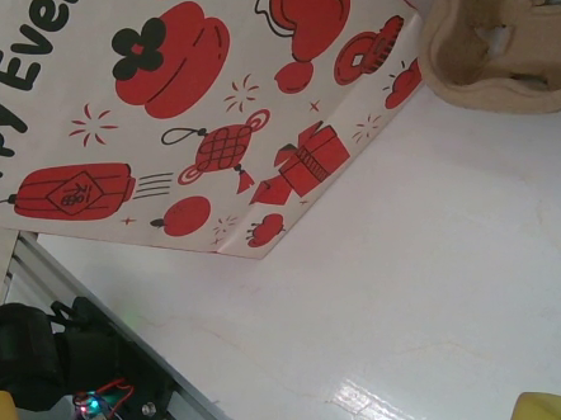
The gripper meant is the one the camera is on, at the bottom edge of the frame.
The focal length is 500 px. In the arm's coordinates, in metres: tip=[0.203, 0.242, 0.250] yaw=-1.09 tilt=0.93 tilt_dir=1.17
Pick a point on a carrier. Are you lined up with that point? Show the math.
Carrier: at (545, 24)
Spot straight below the gripper: (544, 369)
Gap right in the picture: about 0.022 m
Gap up in the picture: about 0.194 m
Picture right, in the arm's axes = (cos(yaw), sin(yaw)) = (cos(-1.09), sin(-1.09)) = (0.462, -0.887)
Picture up, in the arm's axes = (-sin(yaw), cos(yaw)) = (0.887, 0.462)
Move = gap right * picture right + gap up * picture up = 0.022 * (0.462, -0.887) + 0.194 * (0.887, 0.462) = (0.182, 0.070) m
Target = tip + move = (0.203, 0.242) + (0.182, 0.070) = (0.385, 0.312) m
Length of the move = sqrt(0.182^2 + 0.070^2) = 0.195 m
Lined up (within 0.02 m)? 0.195 >= 0.02, so no
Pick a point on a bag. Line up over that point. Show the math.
Bag: at (170, 88)
Spot straight below the gripper: (544, 369)
Gap right in the picture: about -0.109 m
Gap up in the picture: about 0.130 m
Picture right, in the arm's axes = (cos(yaw), sin(yaw)) = (cos(-1.09), sin(-1.09)) = (0.462, -0.887)
Picture up, in the arm's axes = (-sin(yaw), cos(yaw)) = (0.887, 0.462)
Move = gap right * picture right + gap up * picture up = -0.109 * (0.462, -0.887) + 0.130 * (0.887, 0.462) = (0.065, 0.157) m
Target = tip + move = (0.203, 0.242) + (0.065, 0.157) = (0.268, 0.399) m
Length of the move = sqrt(0.065^2 + 0.157^2) = 0.170 m
Already lined up (within 0.02 m)? 0.170 >= 0.02, so no
